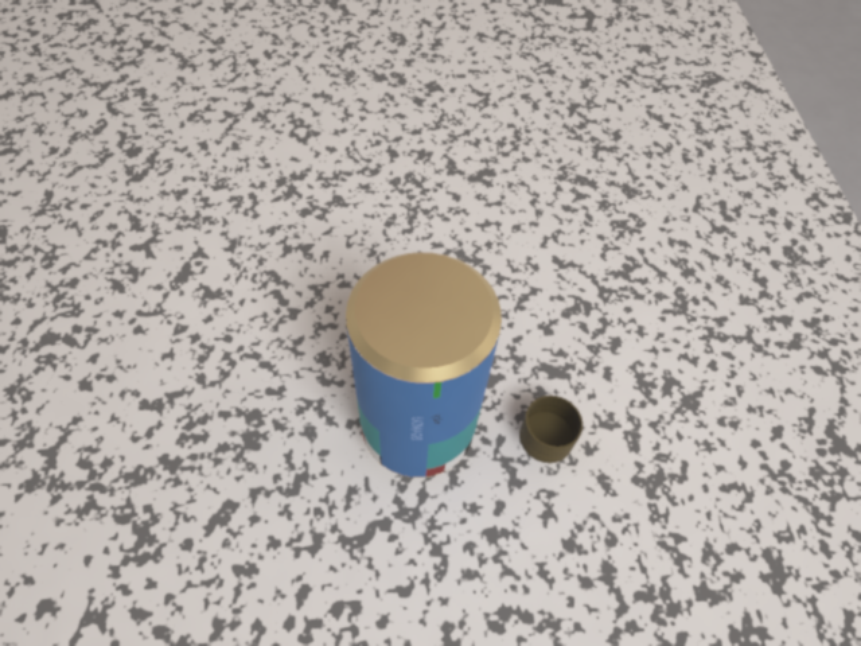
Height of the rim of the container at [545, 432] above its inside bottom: 0.8 inches
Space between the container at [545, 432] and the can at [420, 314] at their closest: 1.0 inches
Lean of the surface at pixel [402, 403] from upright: 0°
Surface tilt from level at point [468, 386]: 90°
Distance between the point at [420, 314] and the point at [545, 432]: 5.6 inches
